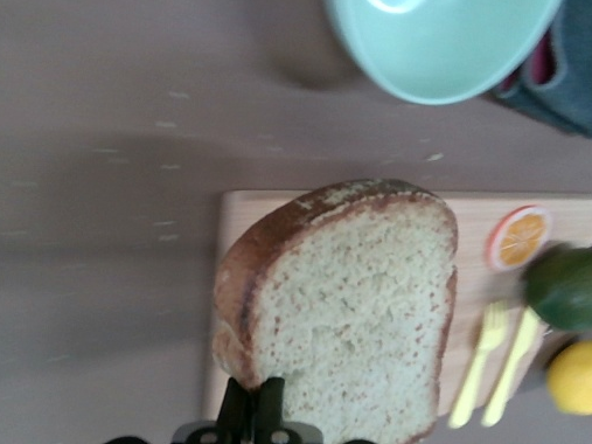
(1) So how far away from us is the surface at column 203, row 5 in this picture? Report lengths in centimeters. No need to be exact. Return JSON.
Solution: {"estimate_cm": 22}
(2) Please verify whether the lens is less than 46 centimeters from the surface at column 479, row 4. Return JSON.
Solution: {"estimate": true}
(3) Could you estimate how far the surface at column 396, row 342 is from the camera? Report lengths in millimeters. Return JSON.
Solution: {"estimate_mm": 184}
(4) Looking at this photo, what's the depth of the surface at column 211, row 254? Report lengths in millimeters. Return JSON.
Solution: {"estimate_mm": 287}
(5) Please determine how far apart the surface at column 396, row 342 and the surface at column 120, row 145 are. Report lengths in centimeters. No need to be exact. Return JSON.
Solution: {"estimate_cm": 17}
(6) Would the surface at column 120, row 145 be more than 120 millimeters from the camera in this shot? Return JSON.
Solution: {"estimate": true}
